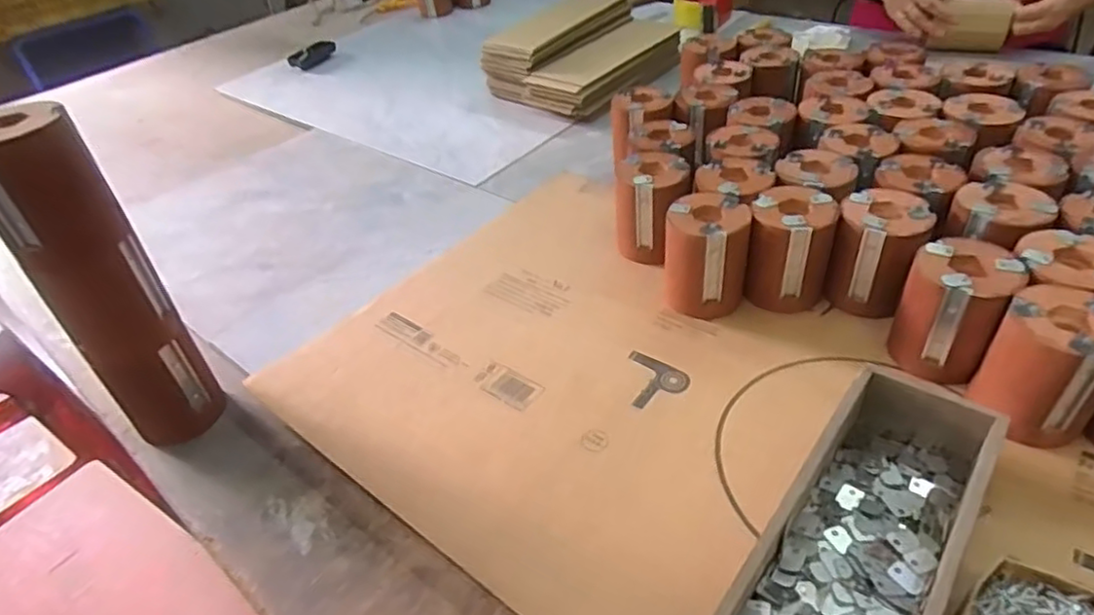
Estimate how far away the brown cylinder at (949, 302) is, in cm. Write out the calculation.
Edges: (987, 242), (919, 377)
Physical size ≈ 13.0 cm
Size in the image = √((987 - 919)² + (377 - 242)²) = 151 px
Focal length ≈ 650 px
Distance = focal length · physical size / size in the image = 650 · 13.0 / 151 = 56.0 cm
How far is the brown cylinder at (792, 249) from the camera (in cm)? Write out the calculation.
Edges: (792, 185), (792, 313)
Physical size ≈ 12.7 cm
Size in the image = 313 - 185 = 128 px
Distance = focal length · physical size / size in the image = 650 · 12.7 / 128 = 64.5 cm
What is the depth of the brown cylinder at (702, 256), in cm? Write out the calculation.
Edges: (707, 192), (707, 320)
Physical size ≈ 12.8 cm
Size in the image = 320 - 192 = 128 px
Distance = focal length · physical size / size in the image = 650 · 12.8 / 128 = 65.0 cm
